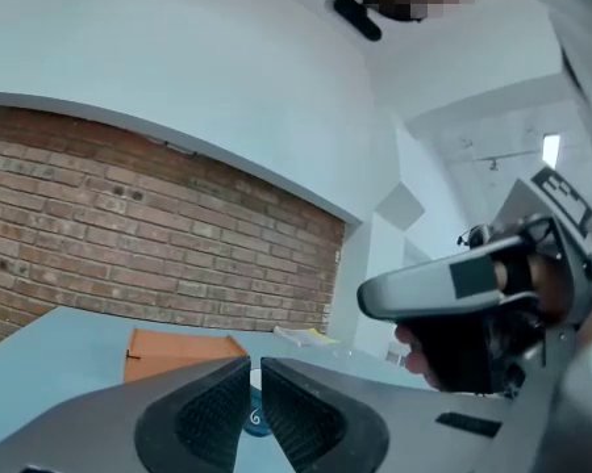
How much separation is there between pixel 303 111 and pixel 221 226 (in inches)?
26.65

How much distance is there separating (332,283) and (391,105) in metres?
1.29

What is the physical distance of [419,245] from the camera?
5.139 feet

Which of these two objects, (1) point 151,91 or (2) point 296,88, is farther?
(2) point 296,88

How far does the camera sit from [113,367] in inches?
9.17

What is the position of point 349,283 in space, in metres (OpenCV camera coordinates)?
(0.295, 0.249, 1.076)

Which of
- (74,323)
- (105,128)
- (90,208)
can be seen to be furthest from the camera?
(105,128)

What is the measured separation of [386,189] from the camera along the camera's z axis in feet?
3.48

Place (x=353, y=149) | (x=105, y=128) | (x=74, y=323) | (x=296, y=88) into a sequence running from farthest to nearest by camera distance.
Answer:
(x=353, y=149) > (x=296, y=88) > (x=105, y=128) > (x=74, y=323)

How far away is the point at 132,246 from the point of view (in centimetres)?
53.6

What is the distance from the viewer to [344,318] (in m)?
1.02

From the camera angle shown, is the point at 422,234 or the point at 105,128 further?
the point at 422,234

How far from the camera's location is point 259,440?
0.20 m

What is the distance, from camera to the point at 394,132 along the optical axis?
3.617ft

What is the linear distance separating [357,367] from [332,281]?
0.56 m

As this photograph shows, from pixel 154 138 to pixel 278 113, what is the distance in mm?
517

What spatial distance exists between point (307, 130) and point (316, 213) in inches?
16.34

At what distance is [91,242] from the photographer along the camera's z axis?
448mm

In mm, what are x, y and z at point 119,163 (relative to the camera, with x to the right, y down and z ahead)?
(-606, -288, 526)

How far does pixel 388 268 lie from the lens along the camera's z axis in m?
1.15

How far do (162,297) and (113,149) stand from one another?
1.916 feet

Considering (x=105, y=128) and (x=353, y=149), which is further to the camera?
(x=353, y=149)

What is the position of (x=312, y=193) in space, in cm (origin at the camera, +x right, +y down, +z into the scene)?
(7.5, -19.1, 90.3)
